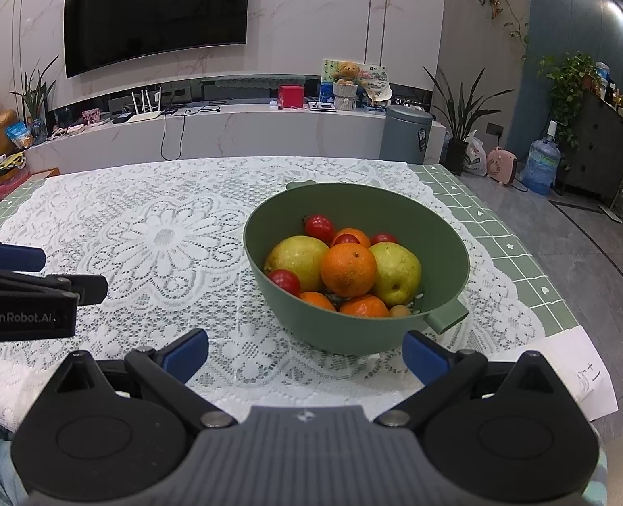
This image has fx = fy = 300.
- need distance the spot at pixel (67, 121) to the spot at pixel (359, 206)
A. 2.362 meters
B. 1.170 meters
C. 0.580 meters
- A.
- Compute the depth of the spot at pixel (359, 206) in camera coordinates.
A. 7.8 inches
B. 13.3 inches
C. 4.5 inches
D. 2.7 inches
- B.
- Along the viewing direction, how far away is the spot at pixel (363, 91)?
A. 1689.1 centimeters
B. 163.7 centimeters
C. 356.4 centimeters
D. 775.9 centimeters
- B.
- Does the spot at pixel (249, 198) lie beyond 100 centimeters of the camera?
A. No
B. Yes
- A.
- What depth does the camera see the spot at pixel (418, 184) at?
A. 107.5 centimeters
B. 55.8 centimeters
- B.
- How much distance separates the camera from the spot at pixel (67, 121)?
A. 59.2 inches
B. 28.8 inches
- A.
